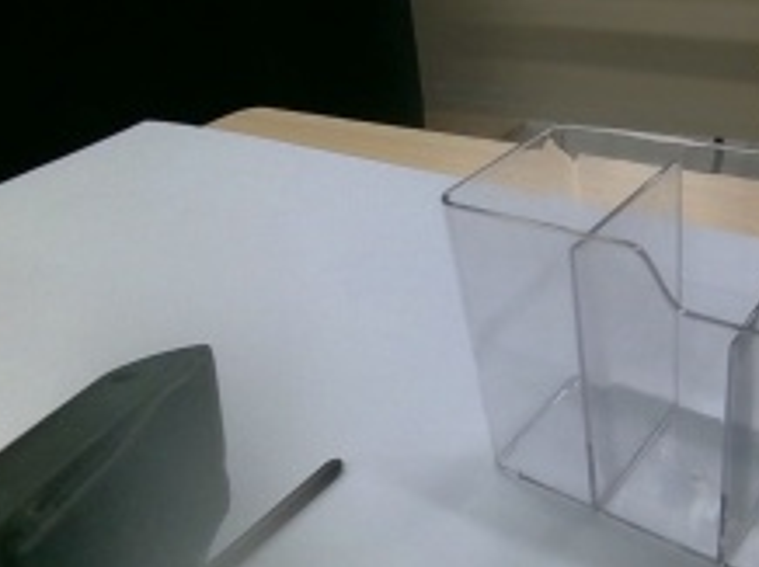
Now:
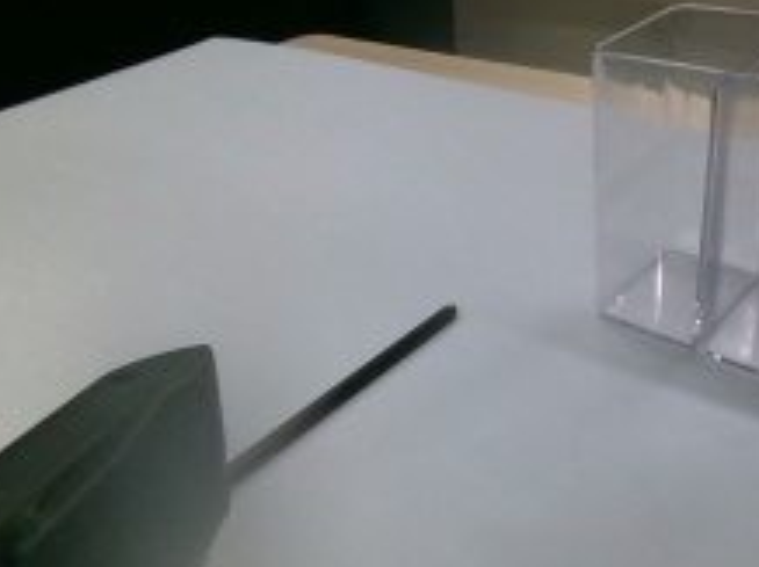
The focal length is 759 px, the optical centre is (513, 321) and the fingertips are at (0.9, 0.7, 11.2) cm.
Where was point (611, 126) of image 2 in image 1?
[475, 275]
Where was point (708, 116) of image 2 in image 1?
[569, 276]
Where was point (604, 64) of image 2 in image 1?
[453, 218]
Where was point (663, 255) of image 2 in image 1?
[563, 390]
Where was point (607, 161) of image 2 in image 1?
[477, 310]
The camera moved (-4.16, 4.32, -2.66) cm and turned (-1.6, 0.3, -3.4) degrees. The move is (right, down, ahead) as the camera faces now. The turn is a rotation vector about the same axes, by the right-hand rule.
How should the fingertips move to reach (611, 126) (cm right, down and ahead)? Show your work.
Same point in image 1: (475, 275)
Lens distortion: small
Corrected for the turn = (475, 275) rotated by (1.6, -0.3, 3.4) degrees = (474, 251)
Disparity in x = 474 - 611 = -137 px
Pixels from centre = 474 - 513 = -39 px
Depth = (focal length · move right - pixels from centre · move ahead) / disparity = (759 · (-4.16) - (-39) · (-2.66)) / (-137) = (-3157.44 - 103.74) / (-137) = -3261.18 / (-137) = 23.8 cm
Right of the camera = (x - centre x) · depth / focal length = (611 - 513) · 23.8 / 759 = 3.1 cm
Down from the camera = (y - centre y) · depth / focal length = (126 - 321) · 23.8 / 759 = -6.1 cm
From the fingertips = (right, down, depth) - fingertips = (3.1, -6.1, 23.8) - (0.9, 0.7, 11.2) = (2.2, -6.8, 12.6) cm
Would closing now pinch that exact spot? no
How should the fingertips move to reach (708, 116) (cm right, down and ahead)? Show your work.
Same point in image 1: (569, 276)
Lens distortion: small
Corrected for the turn = (569, 276) rotated by (1.6, -0.3, 3.4) degrees = (568, 258)
Disparity in y = 258 - 116 = 142 px
Pixels from centre = 258 - 321 = -63 px
Depth = (focal length · move down - pixels from centre · move ahead) / disparity = (759 · 4.32 - (-63) · (-2.66)) / 142 = (3278.88 - 167.58) / 142 = 3111.3 / 142 = 21.9 cm
Right of the camera = (x - centre x) · depth / focal length = (708 - 513) · 21.9 / 759 = 5.6 cm
Down from the camera = (y - centre y) · depth / focal length = (116 - 321) · 21.9 / 759 = -5.9 cm
From the fingertips = (right, down, depth) - fingertips = (5.6, -5.9, 21.9) - (0.9, 0.7, 11.2) = (4.7, -6.6, 10.7) cm
Would closing now pinch that exact spot? no
